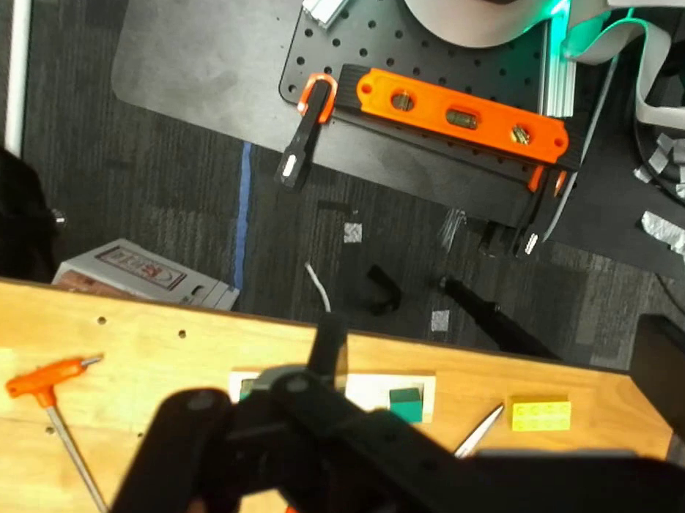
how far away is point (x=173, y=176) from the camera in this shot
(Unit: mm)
1414

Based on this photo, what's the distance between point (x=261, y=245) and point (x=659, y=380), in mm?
1331

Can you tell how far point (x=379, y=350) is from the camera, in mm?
568

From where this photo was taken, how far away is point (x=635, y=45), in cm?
47.0

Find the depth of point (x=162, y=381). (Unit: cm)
57.9

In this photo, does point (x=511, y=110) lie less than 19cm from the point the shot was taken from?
no

